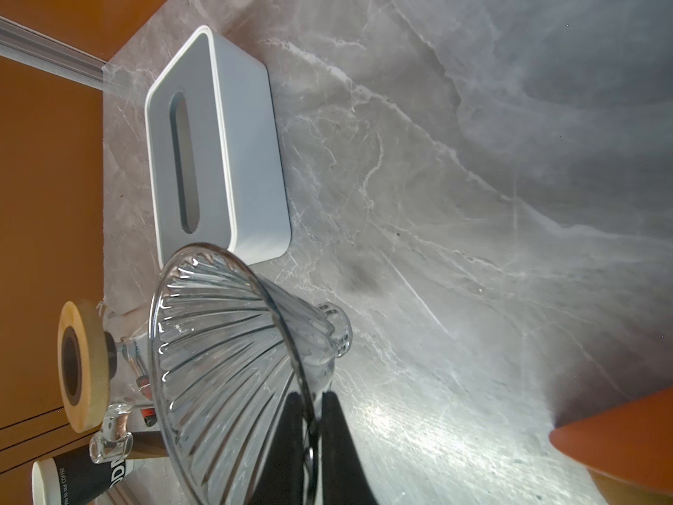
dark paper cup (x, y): 75,477
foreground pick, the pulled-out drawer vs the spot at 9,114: not in this picture
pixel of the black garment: not found
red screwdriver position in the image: no red screwdriver in view
